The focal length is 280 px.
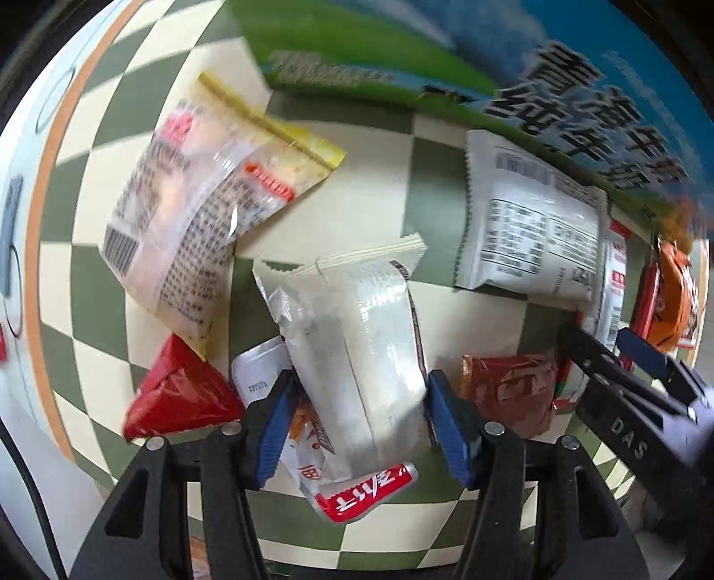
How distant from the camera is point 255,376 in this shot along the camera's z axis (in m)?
0.121

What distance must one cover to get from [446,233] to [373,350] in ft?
0.205

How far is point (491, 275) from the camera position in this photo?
0.119 meters

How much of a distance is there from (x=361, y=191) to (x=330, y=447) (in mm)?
108

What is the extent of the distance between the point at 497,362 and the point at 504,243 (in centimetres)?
6.0

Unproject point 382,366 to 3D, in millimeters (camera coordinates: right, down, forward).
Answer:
(9, 23, 98)

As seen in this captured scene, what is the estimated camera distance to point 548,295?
125 millimetres

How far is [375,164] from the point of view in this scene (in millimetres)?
111

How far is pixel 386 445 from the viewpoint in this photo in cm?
10.1

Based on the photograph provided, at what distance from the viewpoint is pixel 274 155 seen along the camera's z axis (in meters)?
0.108

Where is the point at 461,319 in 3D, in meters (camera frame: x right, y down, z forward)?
(0.049, 0.008, 0.123)

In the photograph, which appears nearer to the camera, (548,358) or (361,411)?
(361,411)

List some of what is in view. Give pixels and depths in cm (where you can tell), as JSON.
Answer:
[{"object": "red-and-white flat wrapper", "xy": [357, 490]}, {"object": "crinkled dark-red packet", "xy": [512, 393], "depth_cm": 12.5}, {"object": "green-and-cream checked tablecloth", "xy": [111, 294]}, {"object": "white printed packet", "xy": [530, 227], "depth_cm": 11.5}, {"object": "red triangular packet", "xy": [178, 396]}, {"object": "silvery-white foil snack pouch", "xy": [357, 352], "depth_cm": 9.6}]

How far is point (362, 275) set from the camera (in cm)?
9.7

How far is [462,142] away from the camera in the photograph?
0.109 m

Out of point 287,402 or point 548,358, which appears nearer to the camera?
point 287,402

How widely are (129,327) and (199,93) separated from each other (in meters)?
0.140
